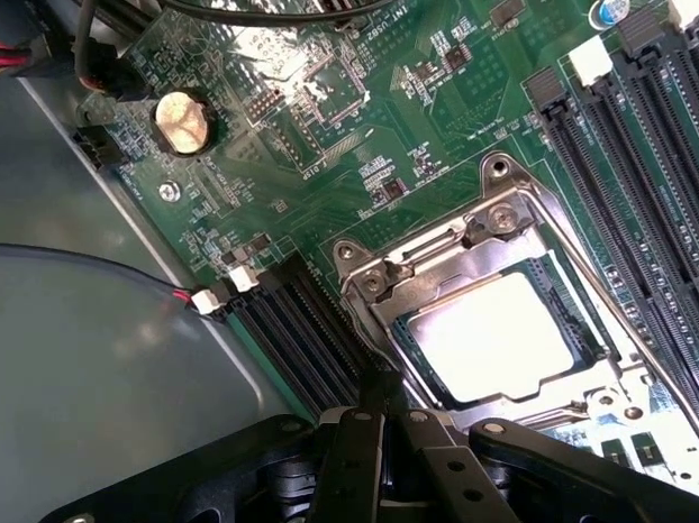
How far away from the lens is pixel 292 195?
15.2cm

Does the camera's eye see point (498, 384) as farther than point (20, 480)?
Yes

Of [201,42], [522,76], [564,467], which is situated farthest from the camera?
[201,42]

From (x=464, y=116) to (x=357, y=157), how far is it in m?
0.034

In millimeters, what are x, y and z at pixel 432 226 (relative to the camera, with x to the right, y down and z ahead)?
(26, -11, 140)

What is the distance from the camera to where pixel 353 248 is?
152 millimetres

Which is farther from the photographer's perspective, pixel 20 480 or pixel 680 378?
pixel 680 378

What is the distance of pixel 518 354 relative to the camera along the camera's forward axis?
14.3 cm

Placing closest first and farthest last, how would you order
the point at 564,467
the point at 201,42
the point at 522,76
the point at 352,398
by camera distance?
the point at 564,467
the point at 522,76
the point at 201,42
the point at 352,398

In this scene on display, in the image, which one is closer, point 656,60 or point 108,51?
point 656,60

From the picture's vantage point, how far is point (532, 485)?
0.304 feet

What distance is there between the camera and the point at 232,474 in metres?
0.088

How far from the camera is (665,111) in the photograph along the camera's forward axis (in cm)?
10.8

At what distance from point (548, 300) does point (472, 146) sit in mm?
52

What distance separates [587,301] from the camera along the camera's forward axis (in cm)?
13.4

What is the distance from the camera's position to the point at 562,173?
0.125 metres

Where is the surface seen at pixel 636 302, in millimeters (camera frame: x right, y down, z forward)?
(85, 12, 131)

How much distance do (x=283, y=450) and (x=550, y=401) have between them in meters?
0.096

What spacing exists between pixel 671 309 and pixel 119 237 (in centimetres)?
18.3

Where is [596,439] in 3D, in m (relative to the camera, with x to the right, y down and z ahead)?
(0.088, 0.063, 0.155)

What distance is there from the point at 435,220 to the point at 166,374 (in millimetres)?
105

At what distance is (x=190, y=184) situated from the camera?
6.38 inches

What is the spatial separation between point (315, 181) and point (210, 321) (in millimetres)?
73
